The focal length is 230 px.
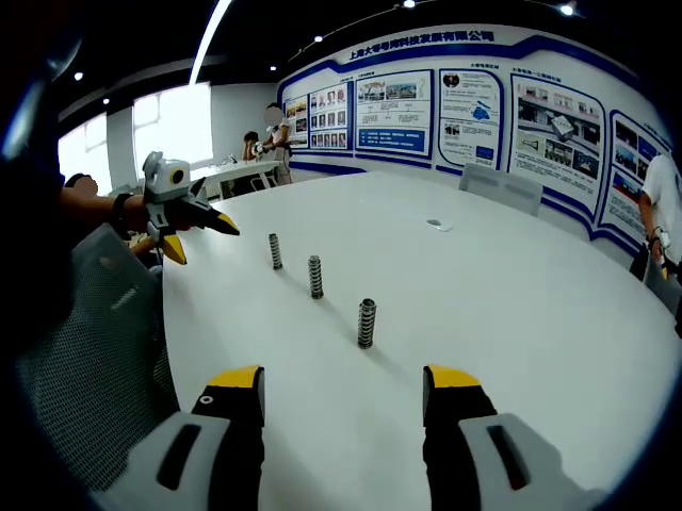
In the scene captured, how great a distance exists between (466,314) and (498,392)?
4.63 inches

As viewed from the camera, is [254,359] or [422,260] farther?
[422,260]

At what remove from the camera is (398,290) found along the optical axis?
0.305m

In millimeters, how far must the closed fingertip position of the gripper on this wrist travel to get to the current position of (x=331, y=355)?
95

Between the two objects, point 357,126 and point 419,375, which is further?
point 357,126

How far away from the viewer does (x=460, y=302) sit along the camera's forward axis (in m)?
0.278

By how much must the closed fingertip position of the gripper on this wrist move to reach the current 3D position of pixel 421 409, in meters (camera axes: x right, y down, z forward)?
(0.062, 0.065, 0.032)

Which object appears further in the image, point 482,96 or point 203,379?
point 482,96

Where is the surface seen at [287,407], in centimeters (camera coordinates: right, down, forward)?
(-5.0, 12.4, 16.2)

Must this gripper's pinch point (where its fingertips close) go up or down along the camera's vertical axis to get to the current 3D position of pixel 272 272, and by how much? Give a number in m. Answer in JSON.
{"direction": "up", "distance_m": 0.049}

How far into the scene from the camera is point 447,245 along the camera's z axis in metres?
0.428

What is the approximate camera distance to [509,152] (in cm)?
141.4

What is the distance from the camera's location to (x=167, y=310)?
0.252 metres

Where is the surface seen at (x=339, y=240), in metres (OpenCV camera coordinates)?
(-0.012, -0.047, 0.441)

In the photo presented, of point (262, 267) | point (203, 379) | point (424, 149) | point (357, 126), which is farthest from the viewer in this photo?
point (357, 126)

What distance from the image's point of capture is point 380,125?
2350mm

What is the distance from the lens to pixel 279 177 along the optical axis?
2.523 meters

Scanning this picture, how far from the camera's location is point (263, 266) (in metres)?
0.357

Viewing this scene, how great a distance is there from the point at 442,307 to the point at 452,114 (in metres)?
2.258

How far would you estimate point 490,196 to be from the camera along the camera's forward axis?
2.815ft

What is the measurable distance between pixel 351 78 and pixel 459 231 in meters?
3.068

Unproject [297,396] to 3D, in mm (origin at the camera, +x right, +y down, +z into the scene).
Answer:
(-42, 118, 172)

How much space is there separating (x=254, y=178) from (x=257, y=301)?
2366 millimetres

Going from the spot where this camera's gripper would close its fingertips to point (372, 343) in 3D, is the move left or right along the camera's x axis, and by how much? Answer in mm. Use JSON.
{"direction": "right", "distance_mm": 24}

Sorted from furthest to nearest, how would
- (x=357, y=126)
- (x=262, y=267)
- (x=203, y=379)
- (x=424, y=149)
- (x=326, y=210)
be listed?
(x=357, y=126), (x=424, y=149), (x=326, y=210), (x=262, y=267), (x=203, y=379)

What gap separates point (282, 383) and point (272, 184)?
8.515 feet

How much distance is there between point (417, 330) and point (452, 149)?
2240 millimetres
